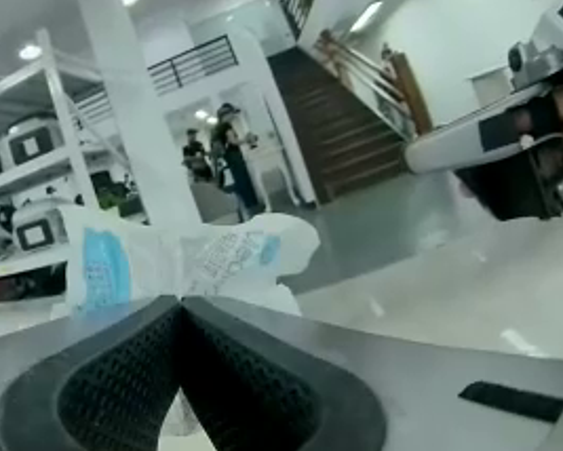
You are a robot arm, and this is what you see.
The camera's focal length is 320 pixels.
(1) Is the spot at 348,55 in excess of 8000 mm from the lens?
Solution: no
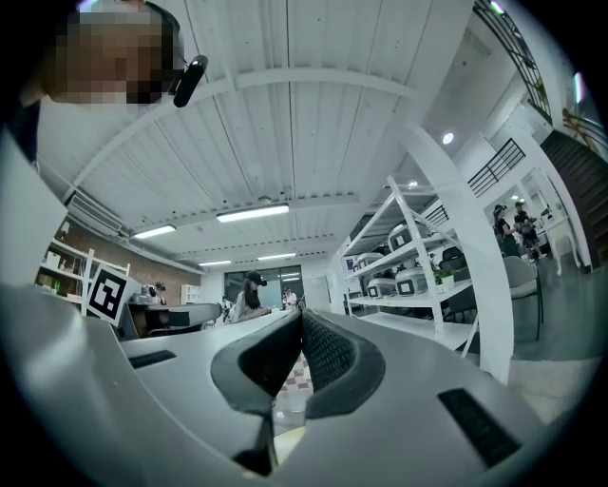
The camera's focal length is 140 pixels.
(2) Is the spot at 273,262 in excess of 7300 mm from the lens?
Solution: no
